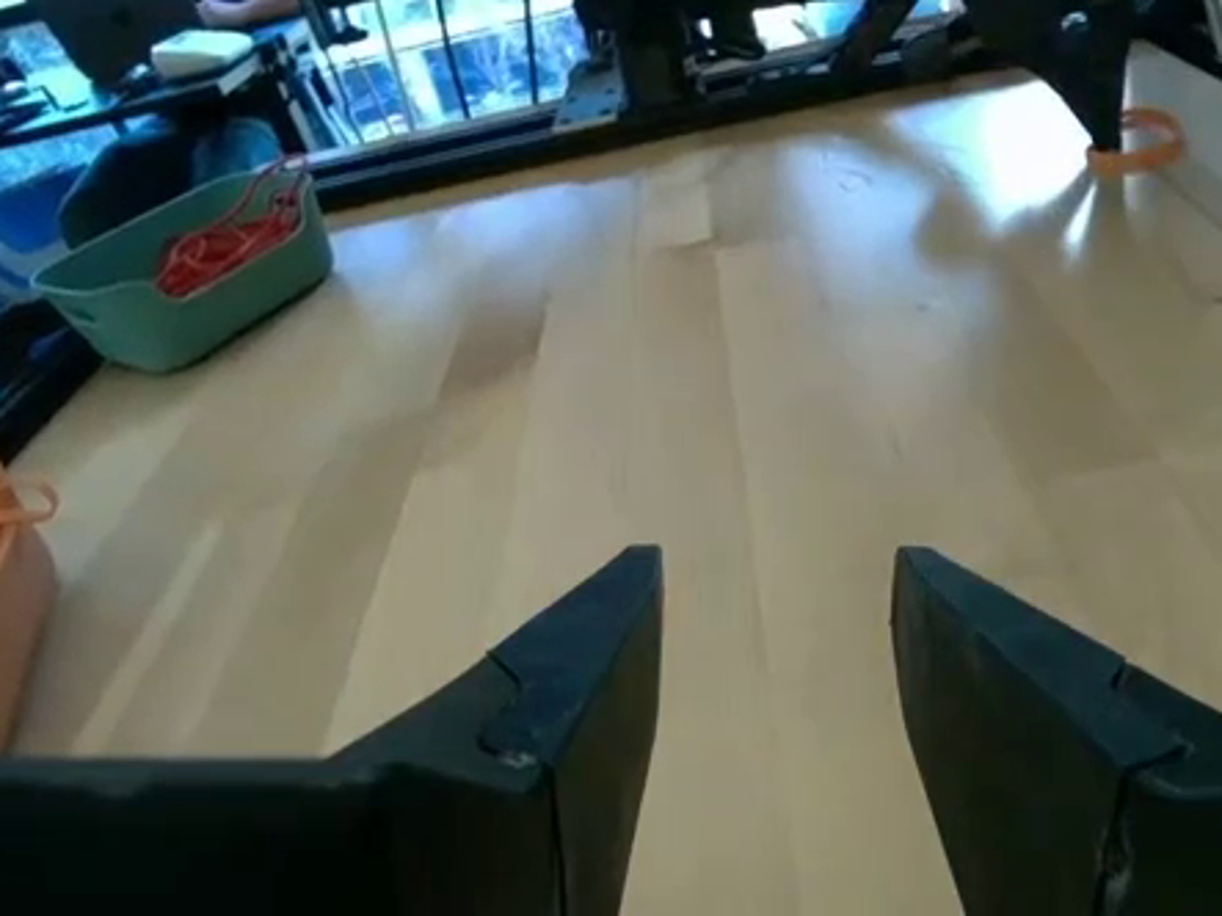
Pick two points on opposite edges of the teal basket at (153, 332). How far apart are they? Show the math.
Physical span ≈ 14.7 cm
Edge pixels: (80, 333), (321, 212)
Span in the image = √((321 - 80)² + (333 - 212)²) = 270 px
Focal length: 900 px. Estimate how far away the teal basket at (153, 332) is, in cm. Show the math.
Distance = focal length · physical span / span in the image = 900 · 14.7 / 270 = 49.0 cm
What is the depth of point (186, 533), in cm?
37.3
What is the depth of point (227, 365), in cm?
49.2
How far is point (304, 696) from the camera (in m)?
0.287
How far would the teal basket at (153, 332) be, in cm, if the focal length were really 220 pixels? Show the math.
Distance = focal length · physical span / span in the image = 220 · 14.7 / 270 = 12.0 cm
